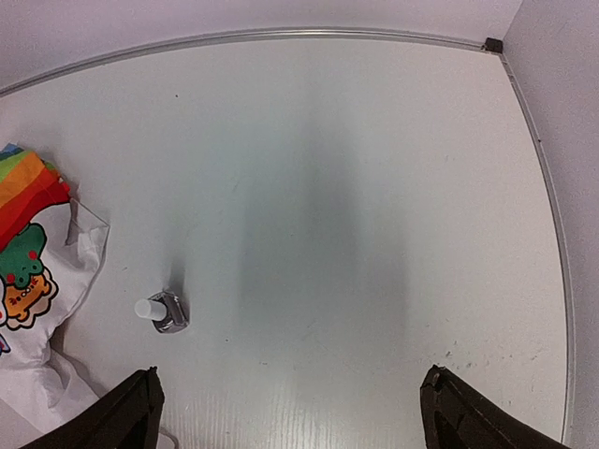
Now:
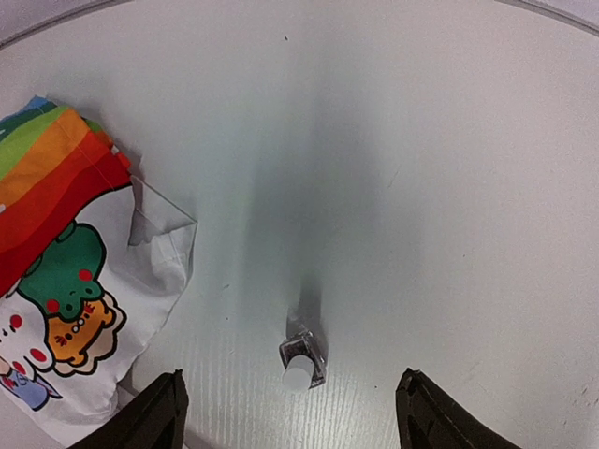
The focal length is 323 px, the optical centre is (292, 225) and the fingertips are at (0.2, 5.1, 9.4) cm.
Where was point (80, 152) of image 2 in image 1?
[37, 181]
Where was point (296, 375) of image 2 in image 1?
[152, 315]
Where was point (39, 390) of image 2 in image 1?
out of view
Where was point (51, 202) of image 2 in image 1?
[17, 213]
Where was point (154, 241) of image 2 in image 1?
[80, 237]
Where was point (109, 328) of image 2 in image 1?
[46, 296]
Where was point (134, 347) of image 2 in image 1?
[62, 311]
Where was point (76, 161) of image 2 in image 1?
[34, 187]
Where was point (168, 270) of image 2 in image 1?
[87, 256]
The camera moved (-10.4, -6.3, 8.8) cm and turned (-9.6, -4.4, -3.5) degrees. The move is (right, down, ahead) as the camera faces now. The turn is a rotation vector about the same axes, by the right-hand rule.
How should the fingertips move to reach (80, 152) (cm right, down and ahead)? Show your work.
In image 1: (37, 181)
Lens distortion: too large to triangulate
Depth by eye: about 24.1 cm
Right of the camera: about -19.0 cm
Down from the camera: about -6.6 cm
From the fingertips = (right, down, depth) - fingertips = (-19.0, -6.6, 24.1) - (0.2, 5.1, 9.4) = (-19.2, -11.7, 14.7) cm
Would the fingertips close on that exact spot? no
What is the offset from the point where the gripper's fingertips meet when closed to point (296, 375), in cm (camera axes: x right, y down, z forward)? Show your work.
In image 1: (152, 315)
Lens distortion: large, but it mostly cancels out here
Corrected for the turn = (152, 315) rotated by (9.6, 4.4, 3.5) degrees = (181, 250)
Parallax in y = 250 - 375 = -125 px
Pixels from centre = 250 - 225 = 25 px
Depth = (focal length * move down - pixels from centre * move ahead) / parallax = (323 * (-6.3) - 25 * 8.8) / (-125) = (-2034.9 - 220) / (-125) = -2254.9 / (-125) = 18.0 cm
Right of the camera: about 0.2 cm
Down from the camera: about 9.1 cm
From the fingertips = (right, down, depth) - fingertips = (0.2, 9.1, 18.0) - (0.2, 5.1, 9.4) = (0.0, 4.0, 8.6) cm
Would the fingertips close on that exact spot? no
